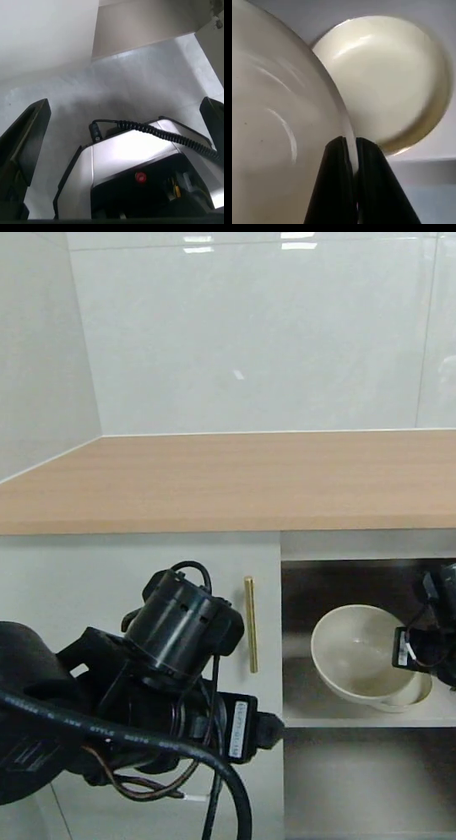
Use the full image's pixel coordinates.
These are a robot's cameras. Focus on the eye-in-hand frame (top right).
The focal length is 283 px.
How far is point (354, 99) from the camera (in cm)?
27.1
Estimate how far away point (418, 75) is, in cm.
26.2
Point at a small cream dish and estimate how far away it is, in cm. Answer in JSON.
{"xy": [388, 81], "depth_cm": 26.7}
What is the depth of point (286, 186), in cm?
17.0
